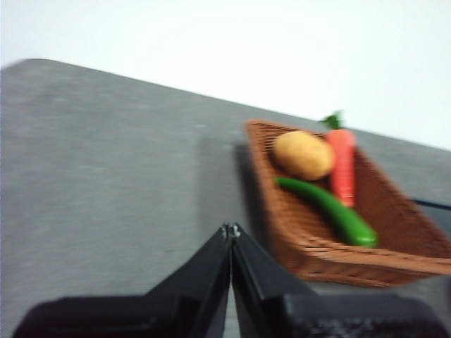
1. To set a sponge in the same half of the image as the part of the brown wicker basket at (416, 240), should the robot put it in the left or right half?
[1] left [2] right
2
2. If I slice the image with a vertical cut through the gripper, which piece, left or right, would contain the glossy dark green pepper at (330, 210)?
[1] left [2] right
2
